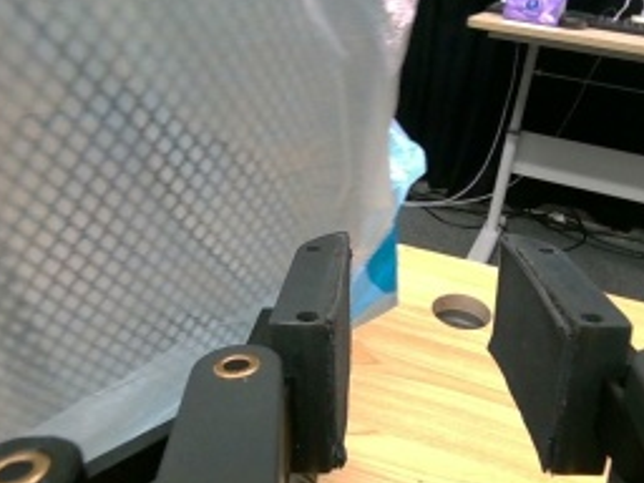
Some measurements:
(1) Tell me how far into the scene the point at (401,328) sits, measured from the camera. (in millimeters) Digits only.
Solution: 424
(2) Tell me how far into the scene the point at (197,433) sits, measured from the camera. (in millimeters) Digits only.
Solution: 58
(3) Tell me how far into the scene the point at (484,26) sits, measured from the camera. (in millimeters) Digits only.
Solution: 1329
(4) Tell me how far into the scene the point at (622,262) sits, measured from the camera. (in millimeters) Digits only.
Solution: 1809
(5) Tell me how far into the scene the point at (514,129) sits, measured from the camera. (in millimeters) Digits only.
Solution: 1767
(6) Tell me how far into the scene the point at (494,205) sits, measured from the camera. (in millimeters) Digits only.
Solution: 1863
